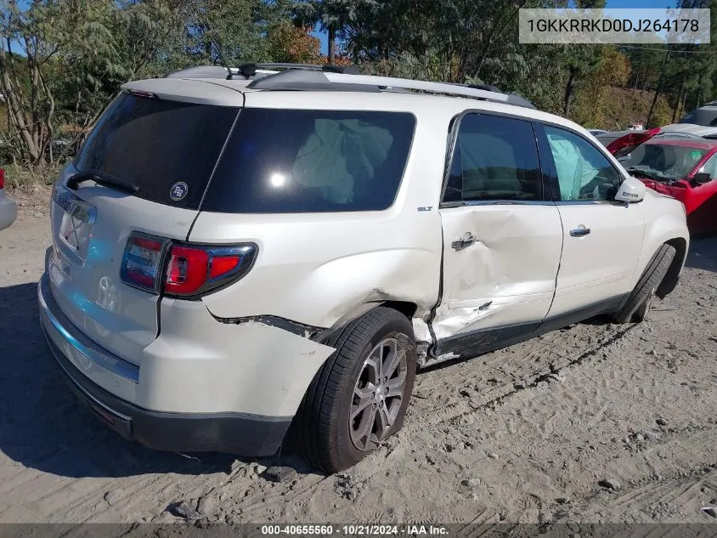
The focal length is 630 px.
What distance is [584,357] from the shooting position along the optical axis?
4.59 metres

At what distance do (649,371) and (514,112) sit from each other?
2095 millimetres

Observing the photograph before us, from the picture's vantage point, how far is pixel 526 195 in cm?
379

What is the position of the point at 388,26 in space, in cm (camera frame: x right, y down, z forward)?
(100, -805, 2081)

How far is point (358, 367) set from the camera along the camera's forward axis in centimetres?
280

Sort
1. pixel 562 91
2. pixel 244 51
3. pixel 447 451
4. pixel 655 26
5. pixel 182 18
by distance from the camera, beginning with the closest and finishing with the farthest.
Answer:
pixel 447 451
pixel 182 18
pixel 244 51
pixel 655 26
pixel 562 91

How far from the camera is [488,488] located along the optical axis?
9.80 ft

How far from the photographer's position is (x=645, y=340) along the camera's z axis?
501cm

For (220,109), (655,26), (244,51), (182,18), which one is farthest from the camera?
(655,26)

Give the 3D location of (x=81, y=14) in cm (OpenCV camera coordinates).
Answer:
(-420, -384, 947)

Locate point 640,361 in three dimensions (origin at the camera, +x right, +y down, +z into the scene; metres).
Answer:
(2.06, 0.68, 4.58)

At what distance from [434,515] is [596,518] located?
73 centimetres

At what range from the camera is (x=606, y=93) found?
37.9 m

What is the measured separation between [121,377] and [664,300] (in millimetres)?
5402

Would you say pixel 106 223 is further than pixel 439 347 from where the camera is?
No

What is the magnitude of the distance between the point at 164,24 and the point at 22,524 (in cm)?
1012

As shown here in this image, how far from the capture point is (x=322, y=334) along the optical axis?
2699mm

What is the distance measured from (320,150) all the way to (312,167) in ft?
0.36

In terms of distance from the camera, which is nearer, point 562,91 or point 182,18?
point 182,18

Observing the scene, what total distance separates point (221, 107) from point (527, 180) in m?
2.02

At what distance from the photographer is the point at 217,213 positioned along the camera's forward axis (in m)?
2.45

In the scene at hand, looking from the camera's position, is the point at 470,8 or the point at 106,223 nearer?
the point at 106,223

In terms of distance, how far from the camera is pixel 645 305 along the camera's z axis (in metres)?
5.24
